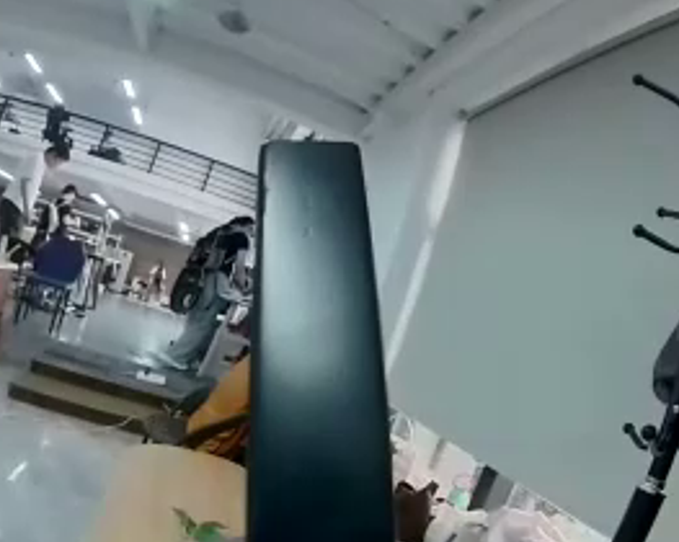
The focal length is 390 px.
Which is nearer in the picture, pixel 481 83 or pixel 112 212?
pixel 481 83

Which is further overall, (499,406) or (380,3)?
(380,3)

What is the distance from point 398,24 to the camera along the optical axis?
2339 millimetres

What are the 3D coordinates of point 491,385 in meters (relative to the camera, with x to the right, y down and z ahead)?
(0.642, 0.459, 1.551)

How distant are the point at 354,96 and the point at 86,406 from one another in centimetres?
313.9

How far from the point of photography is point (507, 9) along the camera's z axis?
187.8 cm

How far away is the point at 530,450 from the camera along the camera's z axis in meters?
1.255

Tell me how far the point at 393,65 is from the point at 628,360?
2465 mm

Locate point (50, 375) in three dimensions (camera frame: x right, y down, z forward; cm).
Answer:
(-203.3, 68.0, 225.1)

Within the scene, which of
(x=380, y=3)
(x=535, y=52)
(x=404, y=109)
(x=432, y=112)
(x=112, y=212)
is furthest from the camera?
(x=112, y=212)

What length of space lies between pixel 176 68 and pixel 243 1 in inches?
32.44

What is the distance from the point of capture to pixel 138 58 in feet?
9.087

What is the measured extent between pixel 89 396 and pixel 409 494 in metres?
2.160

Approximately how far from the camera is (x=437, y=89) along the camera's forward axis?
2.571 meters

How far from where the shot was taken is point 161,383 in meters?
2.724

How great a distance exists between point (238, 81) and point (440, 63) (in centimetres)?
156.4

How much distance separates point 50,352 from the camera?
244.4 cm

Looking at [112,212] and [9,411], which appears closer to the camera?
[9,411]

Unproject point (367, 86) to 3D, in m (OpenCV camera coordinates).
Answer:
(0.243, -1.479, 3.101)

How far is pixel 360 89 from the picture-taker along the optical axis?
315.0 cm

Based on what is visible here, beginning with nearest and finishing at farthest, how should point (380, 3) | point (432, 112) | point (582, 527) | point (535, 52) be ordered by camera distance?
1. point (582, 527)
2. point (535, 52)
3. point (380, 3)
4. point (432, 112)

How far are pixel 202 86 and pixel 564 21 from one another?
263.1 centimetres

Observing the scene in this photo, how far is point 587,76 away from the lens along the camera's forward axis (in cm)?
168.0
